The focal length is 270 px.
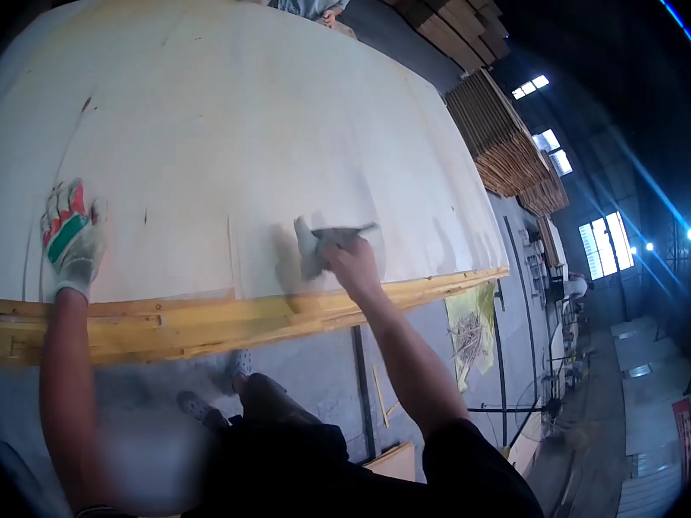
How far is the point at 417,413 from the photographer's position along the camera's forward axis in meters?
0.355

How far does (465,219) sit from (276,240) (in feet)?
2.516

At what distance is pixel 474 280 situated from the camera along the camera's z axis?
0.888 meters

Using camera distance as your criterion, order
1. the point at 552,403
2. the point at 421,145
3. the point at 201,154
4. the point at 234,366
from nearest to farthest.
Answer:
the point at 201,154
the point at 421,145
the point at 234,366
the point at 552,403

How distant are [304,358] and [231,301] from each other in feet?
3.994

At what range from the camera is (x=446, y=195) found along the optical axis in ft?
3.004

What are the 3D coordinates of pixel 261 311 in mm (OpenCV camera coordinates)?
(-148, 91, 443)

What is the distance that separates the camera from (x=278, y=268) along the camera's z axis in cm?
47.6

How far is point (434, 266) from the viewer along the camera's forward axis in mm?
744

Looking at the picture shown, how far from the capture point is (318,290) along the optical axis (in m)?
0.510

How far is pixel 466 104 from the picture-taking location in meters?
2.716

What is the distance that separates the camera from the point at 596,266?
698.6cm

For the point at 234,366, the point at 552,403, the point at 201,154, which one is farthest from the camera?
the point at 552,403

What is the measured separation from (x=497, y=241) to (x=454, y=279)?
0.482 meters

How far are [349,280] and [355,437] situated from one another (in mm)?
1597

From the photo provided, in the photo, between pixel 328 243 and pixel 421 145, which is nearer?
pixel 328 243

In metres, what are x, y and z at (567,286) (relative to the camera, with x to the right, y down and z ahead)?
(4.668, 0.573, 4.098)

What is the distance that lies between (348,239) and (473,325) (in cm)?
269.2

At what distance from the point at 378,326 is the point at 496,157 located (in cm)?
347.4

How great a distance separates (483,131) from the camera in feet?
8.504

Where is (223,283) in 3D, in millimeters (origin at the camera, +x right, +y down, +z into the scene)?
(-203, 40, 406)

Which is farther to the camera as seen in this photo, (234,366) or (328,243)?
(234,366)
